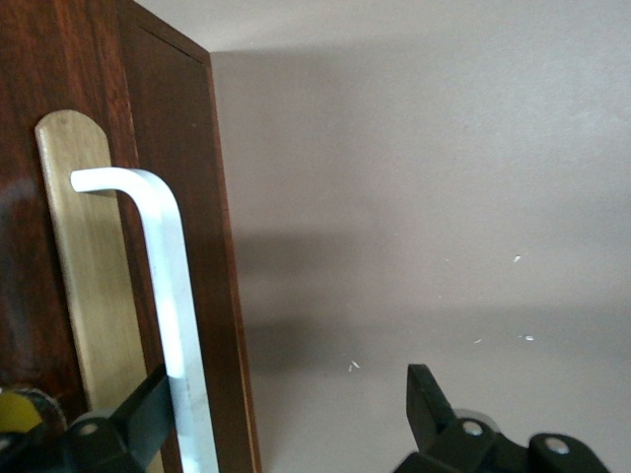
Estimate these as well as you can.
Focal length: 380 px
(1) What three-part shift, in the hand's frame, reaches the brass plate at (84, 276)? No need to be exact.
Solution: left 0.07m, up 0.05m, back 0.02m
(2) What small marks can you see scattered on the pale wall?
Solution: Small white chips or scuffs
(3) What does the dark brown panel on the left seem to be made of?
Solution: It seems to be made of wood, or something with a wood-like finish.
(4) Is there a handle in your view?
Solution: Yes, there is.
